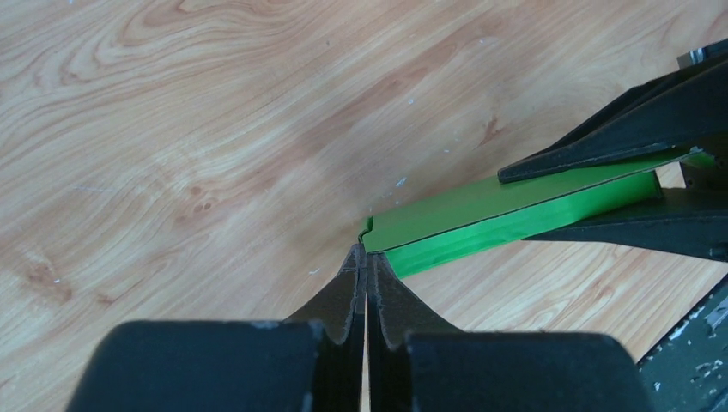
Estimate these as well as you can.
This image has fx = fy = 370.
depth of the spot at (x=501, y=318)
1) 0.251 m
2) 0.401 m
1) 0.251 m
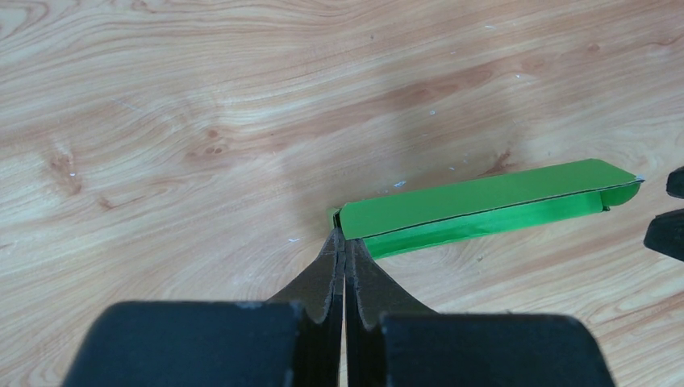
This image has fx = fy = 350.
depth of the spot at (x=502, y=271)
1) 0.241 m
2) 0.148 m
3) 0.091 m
1) 0.241 m
